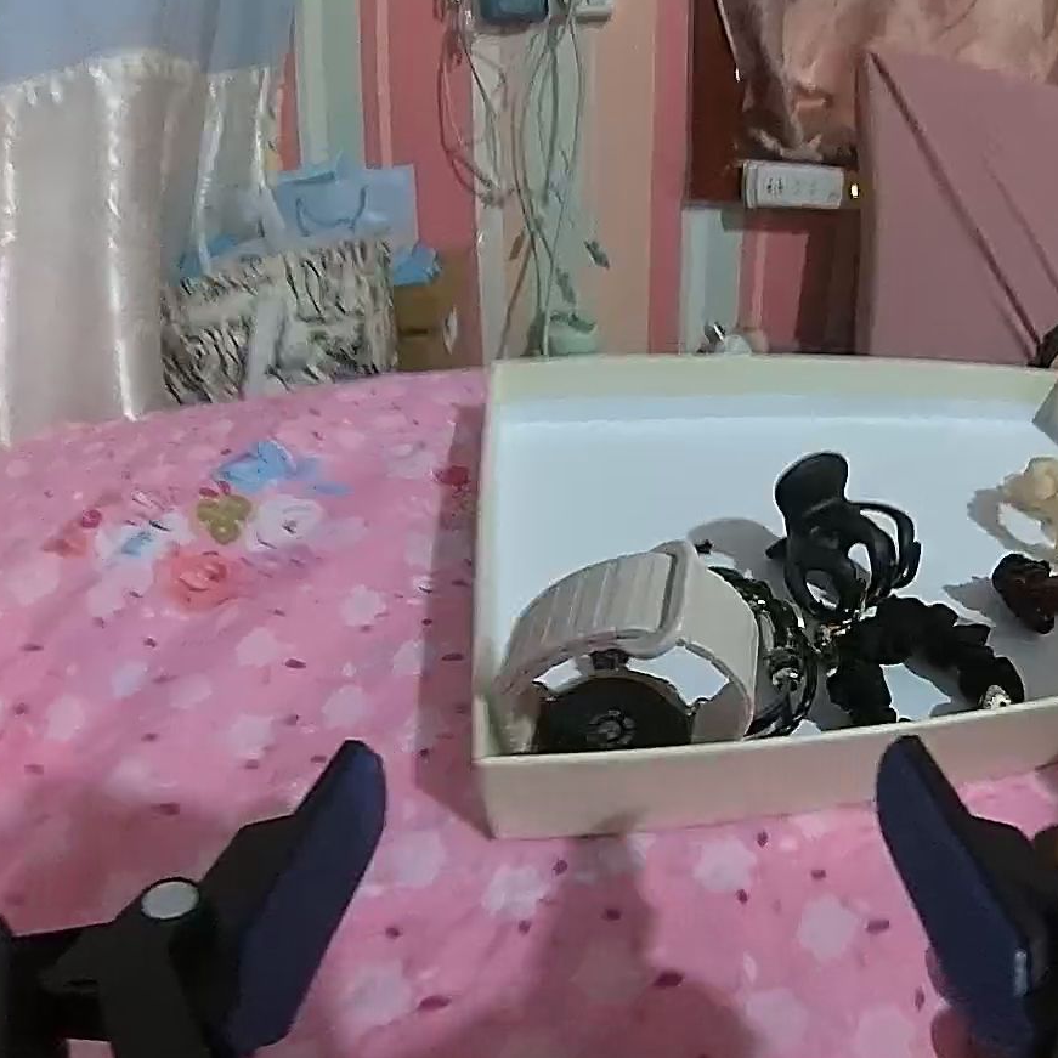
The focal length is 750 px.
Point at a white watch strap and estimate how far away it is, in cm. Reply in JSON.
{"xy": [657, 600], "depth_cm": 14.8}
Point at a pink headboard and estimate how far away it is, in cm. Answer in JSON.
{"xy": [1014, 201], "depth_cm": 90.4}
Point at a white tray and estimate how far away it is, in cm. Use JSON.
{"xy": [610, 458], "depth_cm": 34.0}
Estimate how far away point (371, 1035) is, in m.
0.132
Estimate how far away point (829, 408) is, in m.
0.381
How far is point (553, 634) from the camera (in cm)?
15.5
